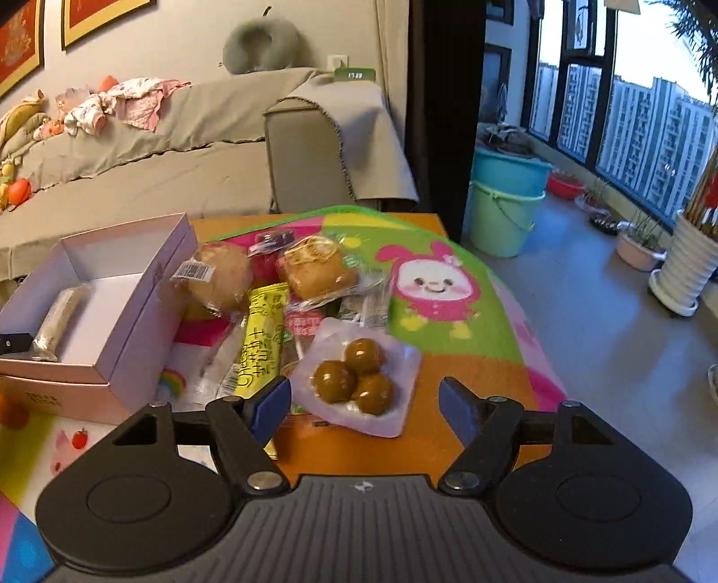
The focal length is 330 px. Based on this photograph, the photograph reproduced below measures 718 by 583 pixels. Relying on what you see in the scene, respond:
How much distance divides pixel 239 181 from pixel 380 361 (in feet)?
2.529

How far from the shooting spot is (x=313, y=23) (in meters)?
1.187

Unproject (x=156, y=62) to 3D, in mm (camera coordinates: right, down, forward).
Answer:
(-1055, -1228, 1140)

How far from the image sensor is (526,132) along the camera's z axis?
3.197m

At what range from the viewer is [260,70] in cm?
120.4

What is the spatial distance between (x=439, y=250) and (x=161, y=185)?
0.884 metres

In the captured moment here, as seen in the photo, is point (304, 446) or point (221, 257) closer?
point (304, 446)

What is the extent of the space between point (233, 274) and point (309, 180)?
48.8 cm

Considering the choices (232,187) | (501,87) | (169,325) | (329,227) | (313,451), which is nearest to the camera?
(313,451)

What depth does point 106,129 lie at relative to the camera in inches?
41.61

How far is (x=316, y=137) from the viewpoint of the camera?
62.7 cm

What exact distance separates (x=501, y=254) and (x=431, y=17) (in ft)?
3.428

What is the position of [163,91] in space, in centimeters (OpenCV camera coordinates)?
(-84.1, -88.7, 101.9)

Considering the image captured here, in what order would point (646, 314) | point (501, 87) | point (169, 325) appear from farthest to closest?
point (501, 87) > point (646, 314) > point (169, 325)

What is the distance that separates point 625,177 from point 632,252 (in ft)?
3.773

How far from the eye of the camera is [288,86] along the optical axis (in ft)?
3.647

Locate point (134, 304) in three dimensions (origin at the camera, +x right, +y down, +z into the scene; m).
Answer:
(-0.164, 0.001, 0.202)

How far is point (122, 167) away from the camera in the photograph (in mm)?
1111

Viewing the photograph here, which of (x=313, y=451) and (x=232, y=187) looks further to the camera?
(x=232, y=187)

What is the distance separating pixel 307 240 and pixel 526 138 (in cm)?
373.9

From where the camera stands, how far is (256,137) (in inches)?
46.64

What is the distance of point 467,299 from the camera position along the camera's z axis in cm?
29.6

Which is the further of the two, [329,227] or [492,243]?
[492,243]
